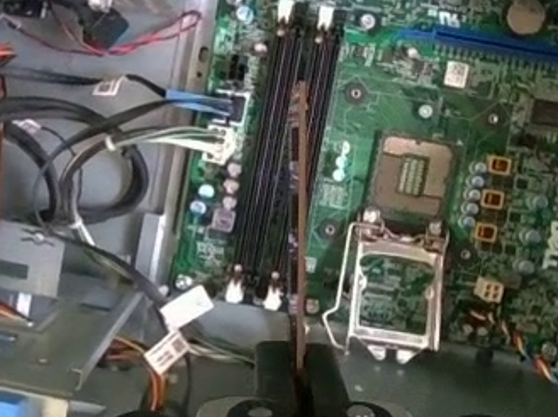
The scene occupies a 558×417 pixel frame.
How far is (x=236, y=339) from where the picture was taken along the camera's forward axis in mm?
379

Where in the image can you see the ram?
(301,143)

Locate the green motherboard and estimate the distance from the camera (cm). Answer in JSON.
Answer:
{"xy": [516, 116], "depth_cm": 36.2}

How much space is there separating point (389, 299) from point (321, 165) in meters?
0.082

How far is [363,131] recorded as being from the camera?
36.0 cm

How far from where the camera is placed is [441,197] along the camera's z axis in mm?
364

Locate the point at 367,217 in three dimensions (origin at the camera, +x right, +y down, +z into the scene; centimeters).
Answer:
(4.7, 0.5, 36.6)

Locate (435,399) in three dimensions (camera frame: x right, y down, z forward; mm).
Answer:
(71, 86, 316)

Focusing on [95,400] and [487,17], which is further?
[487,17]

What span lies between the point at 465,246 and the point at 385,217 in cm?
4.6

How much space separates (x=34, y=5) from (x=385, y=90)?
0.617 ft

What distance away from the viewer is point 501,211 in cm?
36.9

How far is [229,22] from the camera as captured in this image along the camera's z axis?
0.349m

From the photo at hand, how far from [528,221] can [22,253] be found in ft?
0.865

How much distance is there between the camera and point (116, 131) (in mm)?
324

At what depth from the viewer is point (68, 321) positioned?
29.8 centimetres

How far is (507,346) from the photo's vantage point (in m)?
0.378

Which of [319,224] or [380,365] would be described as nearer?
[380,365]
